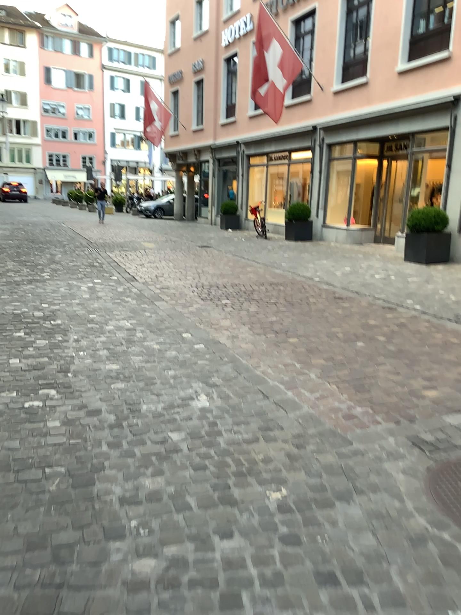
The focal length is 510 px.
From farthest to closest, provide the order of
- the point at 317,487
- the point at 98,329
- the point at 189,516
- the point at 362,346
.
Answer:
the point at 98,329, the point at 362,346, the point at 317,487, the point at 189,516

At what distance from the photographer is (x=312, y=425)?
2975 millimetres

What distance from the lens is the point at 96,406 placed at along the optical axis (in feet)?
10.2

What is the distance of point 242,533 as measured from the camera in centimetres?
196

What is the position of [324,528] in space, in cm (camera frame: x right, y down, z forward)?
(37, 90, 202)

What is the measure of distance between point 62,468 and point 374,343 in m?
3.01

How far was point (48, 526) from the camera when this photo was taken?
1.96 meters

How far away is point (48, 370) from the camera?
3699 millimetres

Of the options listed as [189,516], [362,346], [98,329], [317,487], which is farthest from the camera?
[98,329]

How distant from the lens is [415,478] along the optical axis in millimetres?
2412

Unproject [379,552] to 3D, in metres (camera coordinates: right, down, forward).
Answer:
(0.56, 0.94, 1.90)

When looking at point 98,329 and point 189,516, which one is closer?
point 189,516

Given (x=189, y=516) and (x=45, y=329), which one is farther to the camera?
(x=45, y=329)

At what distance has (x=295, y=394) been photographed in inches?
136

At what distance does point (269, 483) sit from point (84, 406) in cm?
133

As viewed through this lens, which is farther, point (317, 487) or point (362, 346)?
point (362, 346)

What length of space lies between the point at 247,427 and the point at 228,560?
1133mm

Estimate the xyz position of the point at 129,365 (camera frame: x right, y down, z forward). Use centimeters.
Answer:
(-77, 50, 392)

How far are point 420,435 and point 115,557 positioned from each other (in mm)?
1806

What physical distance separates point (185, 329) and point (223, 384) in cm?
143

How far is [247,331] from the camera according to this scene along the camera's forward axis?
4934 millimetres

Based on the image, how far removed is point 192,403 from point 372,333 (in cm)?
225

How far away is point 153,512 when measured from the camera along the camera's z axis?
2.08 m
